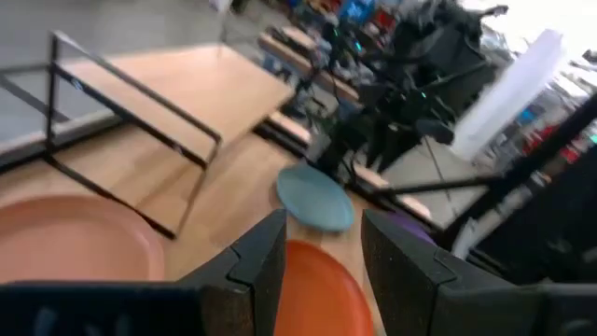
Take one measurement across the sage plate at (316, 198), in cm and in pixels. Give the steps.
Physical size ~ 18.6 cm
Opposite edges: (280, 172), (349, 227)
Apparent size = sqrt((349 - 280)**2 + (227 - 172)**2) = 88 px
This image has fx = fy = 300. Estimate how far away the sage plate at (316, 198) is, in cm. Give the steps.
Depth = focal length * physical size / apparent size = 300 * 18.6 / 88 = 63.4 cm
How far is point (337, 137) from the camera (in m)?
0.722
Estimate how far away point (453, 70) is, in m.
0.392
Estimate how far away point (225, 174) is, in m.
0.572
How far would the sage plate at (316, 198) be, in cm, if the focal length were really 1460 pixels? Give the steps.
Depth = focal length * physical size / apparent size = 1460 * 18.6 / 88 = 308.6 cm
